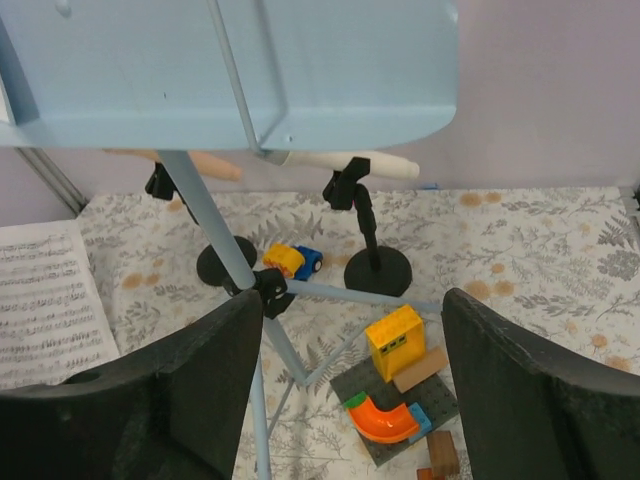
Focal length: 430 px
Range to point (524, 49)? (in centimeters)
59.9 cm
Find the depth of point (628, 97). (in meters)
0.614 m
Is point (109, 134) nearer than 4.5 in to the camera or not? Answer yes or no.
no
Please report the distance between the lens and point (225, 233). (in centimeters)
36.5 cm
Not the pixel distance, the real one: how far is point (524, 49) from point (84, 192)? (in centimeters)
96.9 cm
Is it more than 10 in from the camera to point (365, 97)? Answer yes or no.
no
